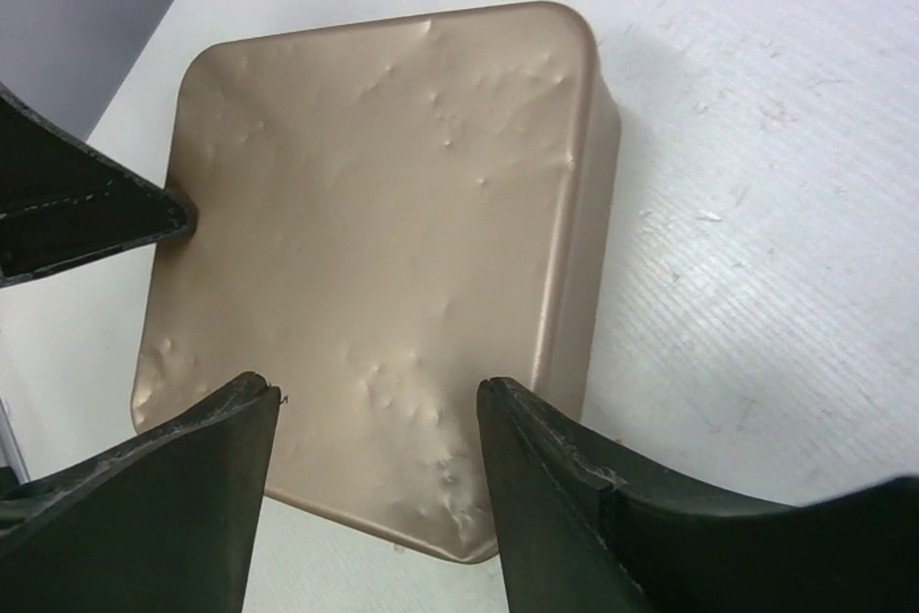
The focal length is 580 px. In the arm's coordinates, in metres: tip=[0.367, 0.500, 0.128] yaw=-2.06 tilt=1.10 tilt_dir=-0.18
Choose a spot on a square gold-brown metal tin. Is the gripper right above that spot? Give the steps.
Square gold-brown metal tin: at (391, 166)
Where the gripper would land: (443, 390)
Offset right in the image ~ -0.019 m
Offset up in the image ~ 0.079 m
Image right, in the arm's axes = (cos(yaw), sin(yaw)) = (cos(-2.06), sin(-2.06)) = (-0.470, -0.883)
Image up, in the arm's axes = (-sin(yaw), cos(yaw)) = (0.883, -0.470)
Move = offset right * image right + offset up * image up = -0.019 * (-0.470, -0.883) + 0.079 * (0.883, -0.470) = (0.079, -0.020) m
Goal = tip + move = (0.367, 0.500) + (0.079, -0.020) = (0.446, 0.480) m
Distance to move = sqrt(0.079**2 + (-0.020)**2) = 0.081 m
Lined up (within 0.02 m)? 0.081 >= 0.02, so no
